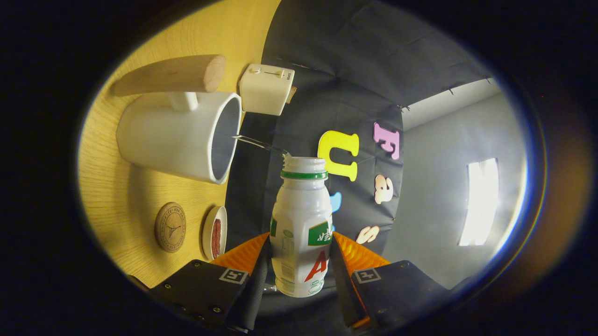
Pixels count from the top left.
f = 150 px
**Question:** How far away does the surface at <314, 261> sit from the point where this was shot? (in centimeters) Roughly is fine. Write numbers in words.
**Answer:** eleven centimetres

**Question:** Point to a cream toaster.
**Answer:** <266, 88>

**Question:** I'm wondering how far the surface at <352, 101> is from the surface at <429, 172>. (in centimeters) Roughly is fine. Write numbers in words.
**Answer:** one hundred eighty-seven centimetres

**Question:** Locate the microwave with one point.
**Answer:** no microwave in view

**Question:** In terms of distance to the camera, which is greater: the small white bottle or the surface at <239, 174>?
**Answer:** the surface at <239, 174>

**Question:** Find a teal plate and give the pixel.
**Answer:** not found

